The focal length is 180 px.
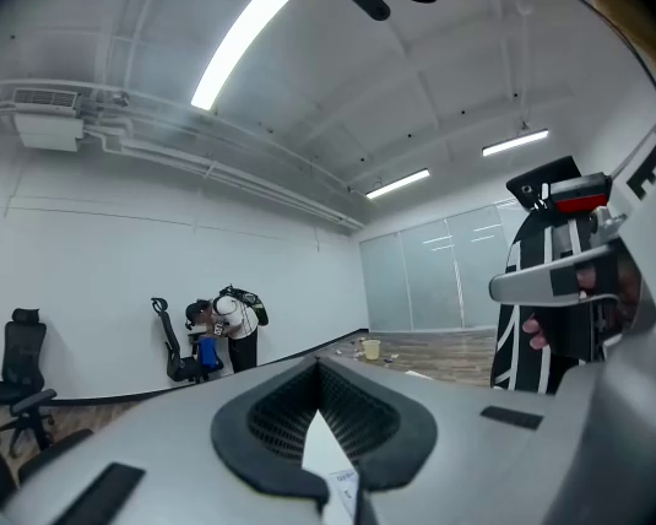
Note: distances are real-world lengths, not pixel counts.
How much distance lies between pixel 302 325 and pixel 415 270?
2.957 m

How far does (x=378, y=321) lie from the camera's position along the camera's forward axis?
15.718 ft

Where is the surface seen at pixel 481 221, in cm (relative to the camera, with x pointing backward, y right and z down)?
(-344.0, 339.0, -93.4)

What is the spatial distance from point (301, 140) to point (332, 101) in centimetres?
96.9

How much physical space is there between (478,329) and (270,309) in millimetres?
4196

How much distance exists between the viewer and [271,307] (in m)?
2.961

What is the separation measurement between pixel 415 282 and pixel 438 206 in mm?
1956

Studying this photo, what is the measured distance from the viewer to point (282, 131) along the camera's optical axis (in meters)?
2.847

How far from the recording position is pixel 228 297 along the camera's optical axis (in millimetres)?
1915

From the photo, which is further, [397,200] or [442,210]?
[397,200]

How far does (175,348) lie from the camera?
55.73 inches

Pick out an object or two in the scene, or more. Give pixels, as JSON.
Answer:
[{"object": "pack", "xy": [343, 488]}]

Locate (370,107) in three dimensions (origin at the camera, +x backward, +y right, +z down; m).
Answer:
(-2.586, 0.751, -2.613)

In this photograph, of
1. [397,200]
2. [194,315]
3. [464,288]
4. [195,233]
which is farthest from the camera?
[397,200]

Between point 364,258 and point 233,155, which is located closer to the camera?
point 233,155

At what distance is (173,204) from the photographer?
1.998 metres

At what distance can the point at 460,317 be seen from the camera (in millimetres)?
3487

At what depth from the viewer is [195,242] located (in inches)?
86.10
